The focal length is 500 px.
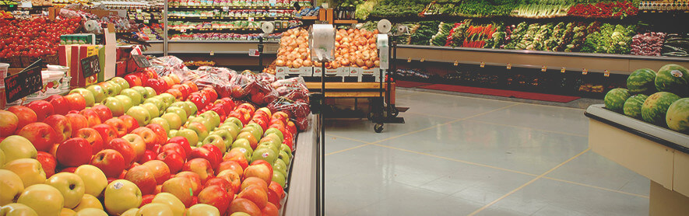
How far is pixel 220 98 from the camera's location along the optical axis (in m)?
3.63

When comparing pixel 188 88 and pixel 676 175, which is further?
pixel 188 88

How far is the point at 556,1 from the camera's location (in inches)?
365

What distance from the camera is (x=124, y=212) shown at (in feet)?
5.08

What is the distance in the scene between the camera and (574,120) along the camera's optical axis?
685 cm

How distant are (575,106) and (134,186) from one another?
7658 millimetres

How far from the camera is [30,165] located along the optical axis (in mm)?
1430

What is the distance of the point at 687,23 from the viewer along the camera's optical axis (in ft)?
25.1

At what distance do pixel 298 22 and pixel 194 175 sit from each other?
33.3ft

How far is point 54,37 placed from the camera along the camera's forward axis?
4453mm

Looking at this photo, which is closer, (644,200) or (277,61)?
(644,200)

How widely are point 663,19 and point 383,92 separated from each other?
187 inches

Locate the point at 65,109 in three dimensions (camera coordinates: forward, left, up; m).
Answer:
(2.08, 1.16, 0.00)

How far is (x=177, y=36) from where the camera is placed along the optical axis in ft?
39.7

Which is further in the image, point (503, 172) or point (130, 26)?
point (130, 26)

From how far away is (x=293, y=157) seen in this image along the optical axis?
9.44ft

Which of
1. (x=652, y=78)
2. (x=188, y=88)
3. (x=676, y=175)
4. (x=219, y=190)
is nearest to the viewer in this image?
(x=219, y=190)

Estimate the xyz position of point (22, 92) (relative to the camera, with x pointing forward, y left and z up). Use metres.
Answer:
(1.72, 1.10, 0.05)

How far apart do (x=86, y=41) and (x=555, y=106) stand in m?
6.96

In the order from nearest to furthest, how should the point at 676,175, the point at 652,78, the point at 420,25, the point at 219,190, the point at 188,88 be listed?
the point at 219,190
the point at 676,175
the point at 652,78
the point at 188,88
the point at 420,25

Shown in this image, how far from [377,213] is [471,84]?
7082mm

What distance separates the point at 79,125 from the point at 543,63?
8394mm

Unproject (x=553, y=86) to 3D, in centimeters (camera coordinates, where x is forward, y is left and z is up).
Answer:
(909, -379, 39)
